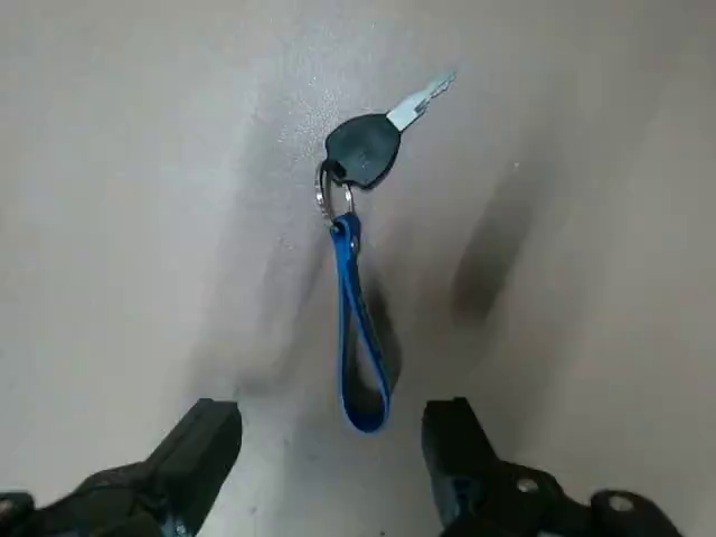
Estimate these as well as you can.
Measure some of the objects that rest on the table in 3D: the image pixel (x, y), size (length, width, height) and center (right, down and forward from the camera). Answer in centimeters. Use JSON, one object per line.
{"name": "key with blue strap", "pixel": [367, 410], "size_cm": [11.8, 2.2, 1.7], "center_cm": [-0.3, 1.7, 18.6]}

